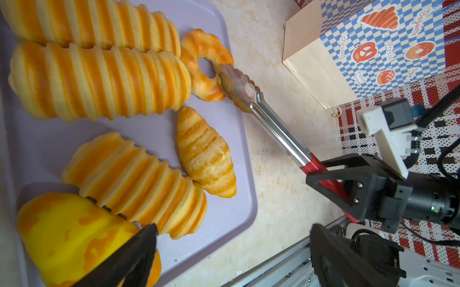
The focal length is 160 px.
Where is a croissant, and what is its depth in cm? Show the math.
Location: (203, 148)
Edge pixels: (176, 126), (236, 188)
Size in pixels = √((236 - 176)² + (188 - 126)²) = 86 px
Physical size ≈ 12.0 cm
Distance = focal length × physical size / size in pixels = 160 × 12.0 / 86 = 22.3 cm
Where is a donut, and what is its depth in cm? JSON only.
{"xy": [202, 45], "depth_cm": 23.9}
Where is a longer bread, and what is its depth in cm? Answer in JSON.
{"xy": [71, 83], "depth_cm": 12.9}
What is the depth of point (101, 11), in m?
0.153
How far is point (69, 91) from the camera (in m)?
0.130
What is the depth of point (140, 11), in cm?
17.9
